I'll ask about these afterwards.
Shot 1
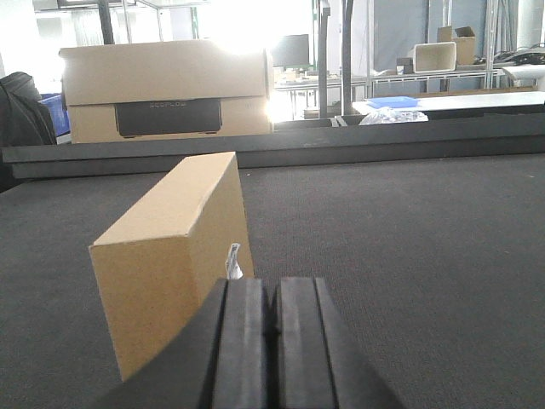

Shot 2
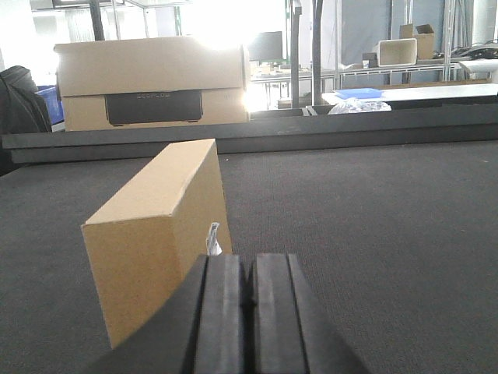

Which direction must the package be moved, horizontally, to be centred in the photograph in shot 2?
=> right
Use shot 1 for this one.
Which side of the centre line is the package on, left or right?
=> left
